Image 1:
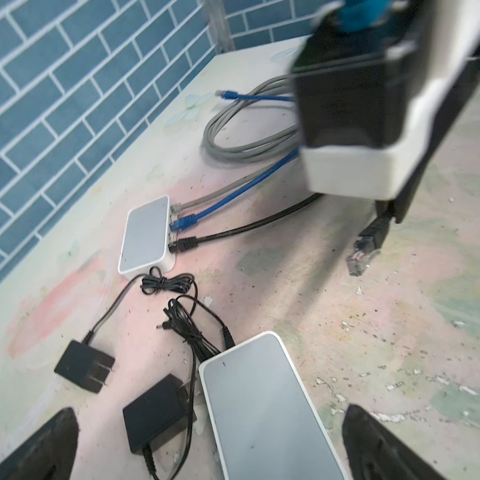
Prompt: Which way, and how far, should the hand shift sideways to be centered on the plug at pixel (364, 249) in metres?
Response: Right by 0.097 meters

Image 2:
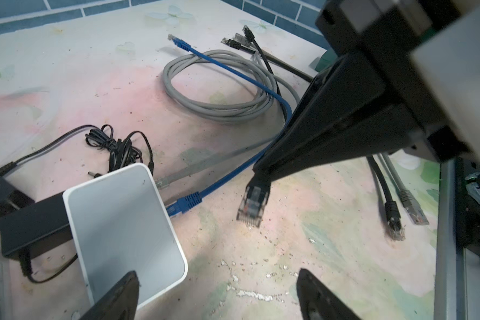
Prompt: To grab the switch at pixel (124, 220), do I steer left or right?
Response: Left

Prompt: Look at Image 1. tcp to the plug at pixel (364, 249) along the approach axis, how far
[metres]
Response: Around 0.086 meters

